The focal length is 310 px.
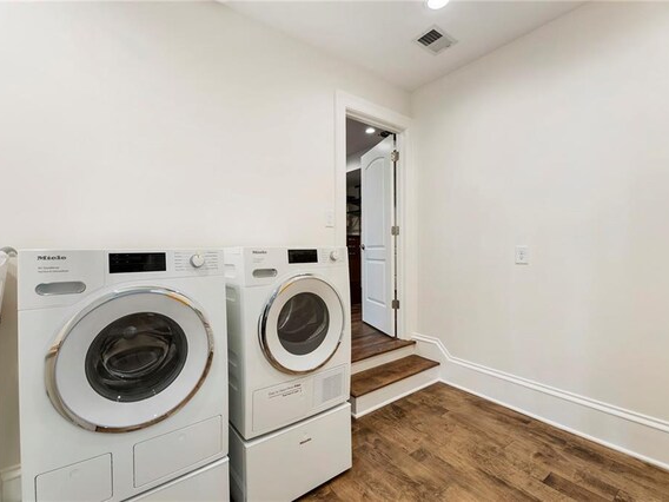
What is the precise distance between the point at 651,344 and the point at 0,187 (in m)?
3.12

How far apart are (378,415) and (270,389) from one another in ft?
3.39

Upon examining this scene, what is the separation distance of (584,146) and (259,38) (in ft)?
6.77

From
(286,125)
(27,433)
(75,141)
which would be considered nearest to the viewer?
(27,433)

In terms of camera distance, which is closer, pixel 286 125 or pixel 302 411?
pixel 302 411

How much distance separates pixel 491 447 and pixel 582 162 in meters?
1.70

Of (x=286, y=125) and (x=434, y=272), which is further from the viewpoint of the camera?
(x=434, y=272)

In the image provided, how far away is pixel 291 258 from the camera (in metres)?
1.40

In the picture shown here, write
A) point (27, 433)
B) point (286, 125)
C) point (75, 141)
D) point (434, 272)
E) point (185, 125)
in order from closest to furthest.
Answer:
point (27, 433) → point (75, 141) → point (185, 125) → point (286, 125) → point (434, 272)

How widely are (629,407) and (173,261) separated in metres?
2.37

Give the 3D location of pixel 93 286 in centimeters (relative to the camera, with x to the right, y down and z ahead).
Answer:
(-76, 11, 95)

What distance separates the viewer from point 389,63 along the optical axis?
236 centimetres

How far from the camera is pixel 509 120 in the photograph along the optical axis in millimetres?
2174

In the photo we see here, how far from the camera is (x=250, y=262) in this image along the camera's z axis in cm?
129

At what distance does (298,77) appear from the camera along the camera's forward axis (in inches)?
82.6

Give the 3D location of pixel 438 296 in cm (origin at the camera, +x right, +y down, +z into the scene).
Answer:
(87, 38, 261)

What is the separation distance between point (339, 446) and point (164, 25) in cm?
233

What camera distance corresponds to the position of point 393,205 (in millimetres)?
2819

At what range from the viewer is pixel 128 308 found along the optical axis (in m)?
1.01

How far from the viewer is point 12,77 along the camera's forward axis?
4.12 feet

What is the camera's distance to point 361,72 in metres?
2.43

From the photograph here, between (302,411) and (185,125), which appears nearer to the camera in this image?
(302,411)

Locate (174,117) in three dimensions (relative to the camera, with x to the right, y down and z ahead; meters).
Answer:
(-0.85, -0.71, 1.62)
